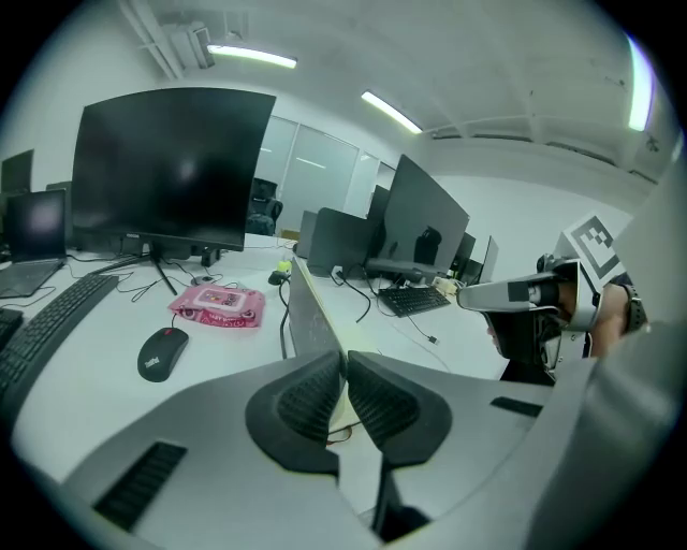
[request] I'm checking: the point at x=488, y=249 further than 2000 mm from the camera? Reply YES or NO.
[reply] NO
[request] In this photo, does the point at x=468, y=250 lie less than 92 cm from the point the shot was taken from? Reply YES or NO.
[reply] NO
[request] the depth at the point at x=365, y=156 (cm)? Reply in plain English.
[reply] The camera sees the point at x=365, y=156 at a depth of 298.2 cm.
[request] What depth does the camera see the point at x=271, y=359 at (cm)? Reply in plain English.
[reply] The camera is separated from the point at x=271, y=359 by 23.1 cm.
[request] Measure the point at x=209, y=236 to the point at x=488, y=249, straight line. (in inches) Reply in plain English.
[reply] The distance from the point at x=209, y=236 to the point at x=488, y=249 is 61.5 in.
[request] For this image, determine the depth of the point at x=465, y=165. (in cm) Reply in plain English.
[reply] The camera is separated from the point at x=465, y=165 by 265.9 cm.
